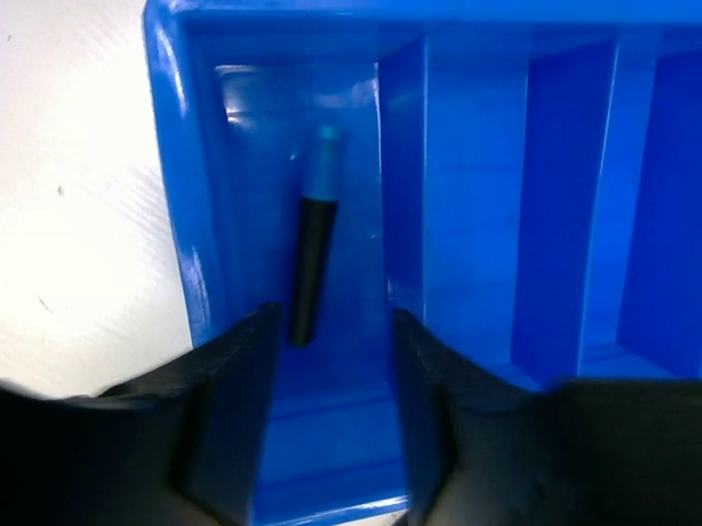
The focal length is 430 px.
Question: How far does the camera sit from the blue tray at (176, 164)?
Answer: approx. 0.128 metres

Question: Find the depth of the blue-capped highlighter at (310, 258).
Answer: approx. 0.207 metres

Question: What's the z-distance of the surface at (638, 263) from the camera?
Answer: approx. 0.267 metres

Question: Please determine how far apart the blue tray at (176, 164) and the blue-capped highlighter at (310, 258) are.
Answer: approx. 0.090 metres

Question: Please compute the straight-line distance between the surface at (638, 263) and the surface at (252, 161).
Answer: approx. 0.240 metres

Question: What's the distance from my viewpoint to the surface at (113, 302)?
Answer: approx. 0.215 metres

